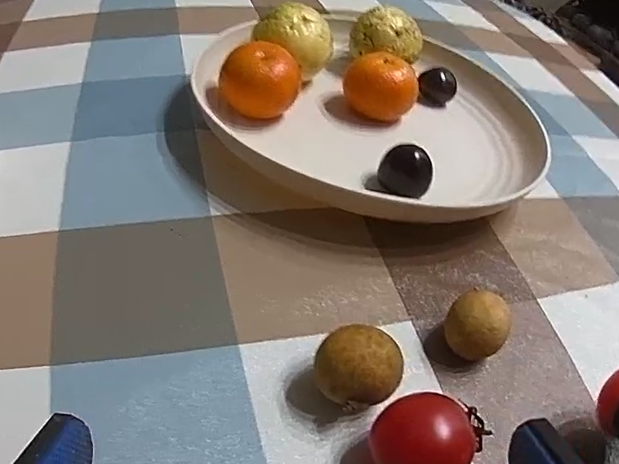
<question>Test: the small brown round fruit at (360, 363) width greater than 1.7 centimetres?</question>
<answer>yes</answer>
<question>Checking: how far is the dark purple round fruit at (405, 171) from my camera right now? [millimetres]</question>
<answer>217 millimetres</answer>
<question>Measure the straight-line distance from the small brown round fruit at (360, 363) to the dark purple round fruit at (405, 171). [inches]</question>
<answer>4.1 inches</answer>
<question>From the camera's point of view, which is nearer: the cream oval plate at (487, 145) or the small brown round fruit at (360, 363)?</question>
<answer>the small brown round fruit</answer>
